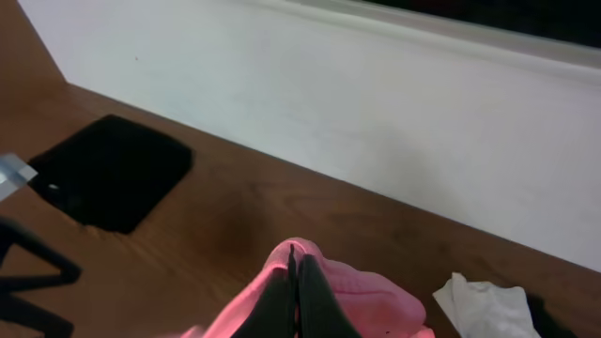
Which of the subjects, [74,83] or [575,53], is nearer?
[575,53]

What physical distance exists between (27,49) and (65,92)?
13.5cm

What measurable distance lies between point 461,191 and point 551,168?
14.8 centimetres

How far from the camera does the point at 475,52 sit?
0.428 m

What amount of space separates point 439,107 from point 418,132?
2.53 inches

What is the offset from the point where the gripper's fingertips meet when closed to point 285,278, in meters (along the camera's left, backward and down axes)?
(0.003, 0.018, -0.007)

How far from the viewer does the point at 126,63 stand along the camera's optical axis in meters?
0.772

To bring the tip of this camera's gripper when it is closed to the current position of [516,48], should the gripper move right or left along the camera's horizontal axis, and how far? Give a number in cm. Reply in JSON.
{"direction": "right", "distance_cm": 29.8}

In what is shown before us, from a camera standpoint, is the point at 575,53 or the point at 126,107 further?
the point at 126,107

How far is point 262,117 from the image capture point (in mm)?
701

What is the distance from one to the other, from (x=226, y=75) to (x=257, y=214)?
1.010 feet

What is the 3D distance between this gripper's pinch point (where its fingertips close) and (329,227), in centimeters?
56.3

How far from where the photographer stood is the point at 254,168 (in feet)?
2.454

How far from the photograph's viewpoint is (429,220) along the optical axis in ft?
2.183

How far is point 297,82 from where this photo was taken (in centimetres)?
59.2

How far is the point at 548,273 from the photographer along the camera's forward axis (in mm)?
592

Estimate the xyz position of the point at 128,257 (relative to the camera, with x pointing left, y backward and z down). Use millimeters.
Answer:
(326, -581, 173)

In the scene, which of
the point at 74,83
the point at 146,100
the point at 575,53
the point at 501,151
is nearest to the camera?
the point at 575,53

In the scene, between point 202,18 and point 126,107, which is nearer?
point 202,18

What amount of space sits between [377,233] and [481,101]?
0.316m

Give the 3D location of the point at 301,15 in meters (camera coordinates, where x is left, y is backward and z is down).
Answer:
(-0.007, -0.497, -0.249)

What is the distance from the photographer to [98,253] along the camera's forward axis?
585 millimetres

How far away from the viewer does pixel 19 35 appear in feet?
2.680

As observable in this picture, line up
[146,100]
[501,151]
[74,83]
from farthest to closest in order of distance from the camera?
[74,83] > [146,100] > [501,151]

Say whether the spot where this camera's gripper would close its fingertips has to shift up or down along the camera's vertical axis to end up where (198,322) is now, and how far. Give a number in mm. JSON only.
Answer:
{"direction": "down", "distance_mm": 227}

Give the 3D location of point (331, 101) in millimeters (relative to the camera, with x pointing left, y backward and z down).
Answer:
(-64, -590, -127)

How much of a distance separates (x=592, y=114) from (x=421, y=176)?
27.3 cm
